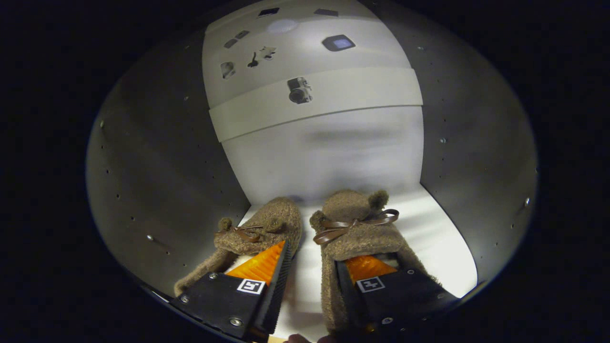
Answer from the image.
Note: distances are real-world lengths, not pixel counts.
The distance from point (x=304, y=247) to point (x=336, y=180) is 0.131 m.
The distance from point (x=442, y=185) to point (x=325, y=94) is 0.219 m.
The distance from point (x=228, y=72) to point (x=198, y=209) is 0.252 m.
Looking at point (x=336, y=180) and point (x=304, y=247), what sits nearer the lens is point (x=304, y=247).
The camera sees point (x=220, y=84) at a depth of 0.184 m.
The depth at point (x=442, y=185) is 0.157 m.
The z-distance from the camera to point (x=198, y=209) is 0.175 m.
